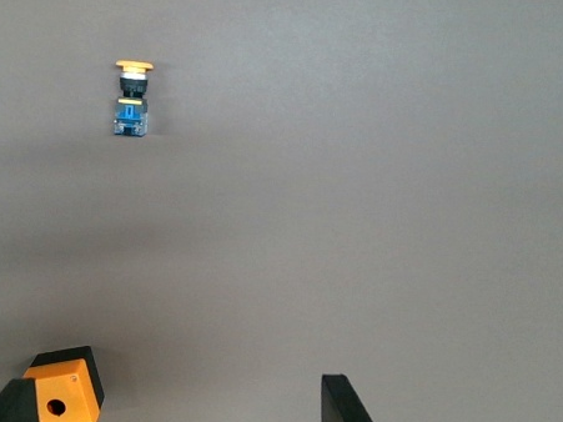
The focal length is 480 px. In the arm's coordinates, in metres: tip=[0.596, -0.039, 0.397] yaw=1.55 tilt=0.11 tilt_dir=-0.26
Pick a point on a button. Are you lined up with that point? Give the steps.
Button: pixel (135, 95)
Spot straight below the gripper: (207, 184)
Error right in the picture ≈ -0.074 m
Error up in the picture ≈ 0.100 m
Picture right, in the arm's axes = (cos(yaw), sin(yaw)) = (cos(1.55), sin(1.55)) = (0.021, 1.000)
Picture up, in the arm's axes = (-sin(yaw), cos(yaw)) = (-1.000, 0.021)
Move = error right × picture right + error up × picture up = -0.074 × (0.021, 1.000) + 0.100 × (-1.000, 0.021) = (-0.102, -0.072) m
New position = tip + move = (0.596, -0.039) + (-0.102, -0.072) = (0.494, -0.111) m
Distance to move = √((-0.102)² + (-0.072)²) = 0.125 m
Lined up (within 0.02 m)? 0.125 ≥ 0.02, so no
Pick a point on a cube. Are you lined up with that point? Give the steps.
Cube: pixel (65, 396)
Spot straight below the gripper: (207, 184)
Error right in the picture ≈ -0.163 m
Error up in the picture ≈ -0.234 m
Picture right, in the arm's axes = (cos(yaw), sin(yaw)) = (cos(1.55), sin(1.55)) = (0.021, 1.000)
Picture up, in the arm's axes = (-sin(yaw), cos(yaw)) = (-1.000, 0.021)
Move = error right × picture right + error up × picture up = -0.163 × (0.021, 1.000) + (-0.234) × (-1.000, 0.021) = (0.231, -0.168) m
New position = tip + move = (0.596, -0.039) + (0.231, -0.168) = (0.827, -0.207) m
Distance to move = √(0.231² + (-0.168)²) = 0.286 m
Lined up (within 0.02 m)? 0.286 ≥ 0.02, so no
